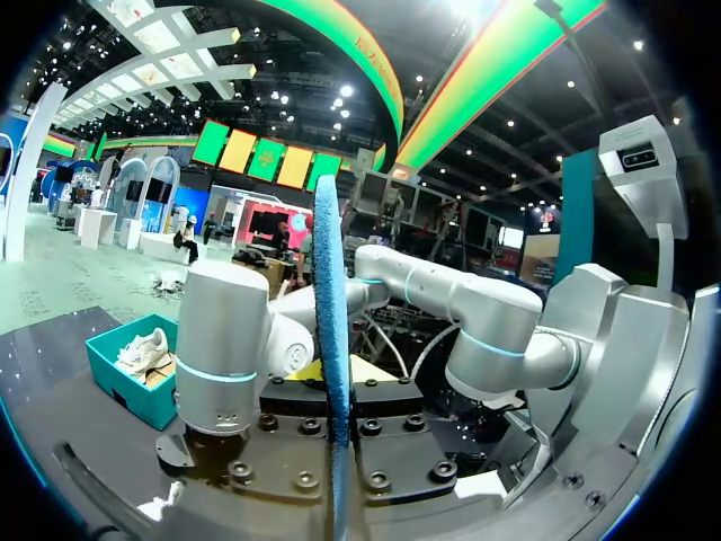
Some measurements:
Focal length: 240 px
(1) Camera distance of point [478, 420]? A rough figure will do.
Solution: 6 ft
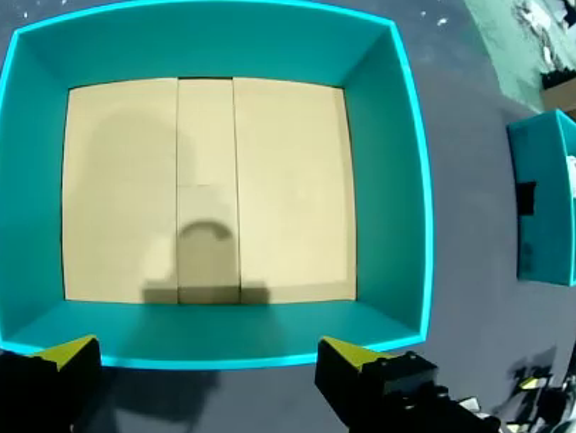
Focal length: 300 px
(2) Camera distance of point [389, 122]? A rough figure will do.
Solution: 1 ft
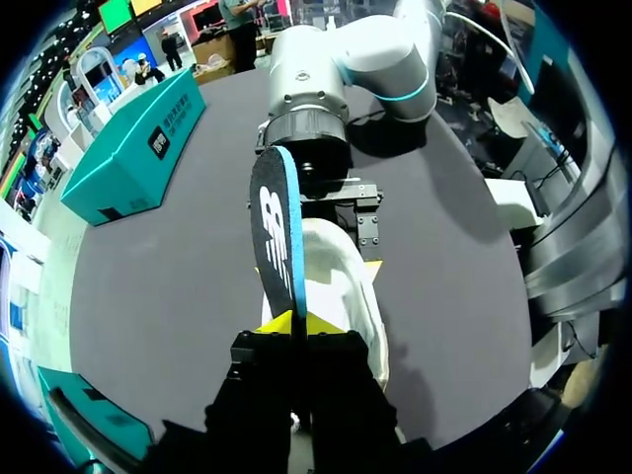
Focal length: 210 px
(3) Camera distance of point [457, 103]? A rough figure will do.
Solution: 6 ft
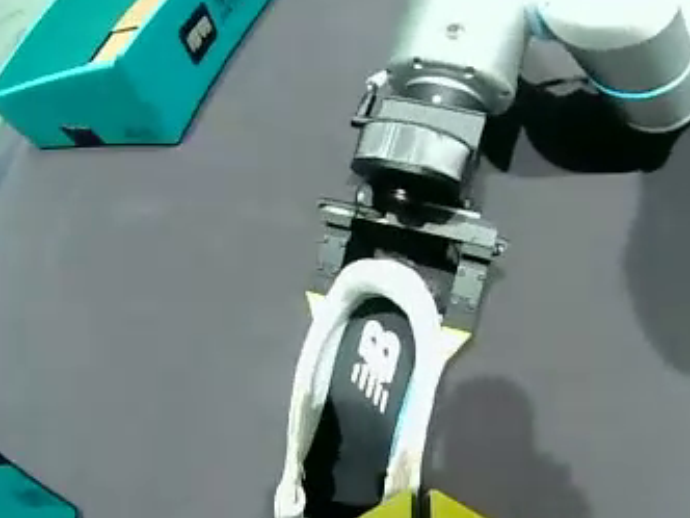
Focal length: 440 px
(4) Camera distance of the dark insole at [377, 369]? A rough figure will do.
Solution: 1 ft
